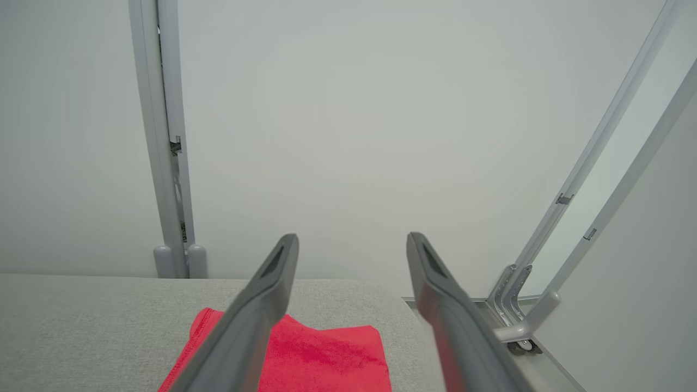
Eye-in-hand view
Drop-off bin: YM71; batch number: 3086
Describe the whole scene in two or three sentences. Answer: Two grey gripper fingers reach out over a grey surface with a piece of red fabric lying on it. Behind the surface stand plain whitish panels with grey metal frames. On the right, the feet of the panels and part of the floor can be seen.
Say which is more distant from the camera: the surface at (363,40) or the surface at (128,206). Answer: The surface at (128,206) is the farther one.
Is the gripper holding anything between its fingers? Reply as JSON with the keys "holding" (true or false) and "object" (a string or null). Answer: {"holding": false, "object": null}
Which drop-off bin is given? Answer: YM71
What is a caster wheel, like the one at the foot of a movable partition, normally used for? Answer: It lets the thing it is fitted to be rolled across the floor.
Which object lies further away from the lens, the surface at (395,355) or the red fabric near (326,354)? Answer: My answer is the surface at (395,355).
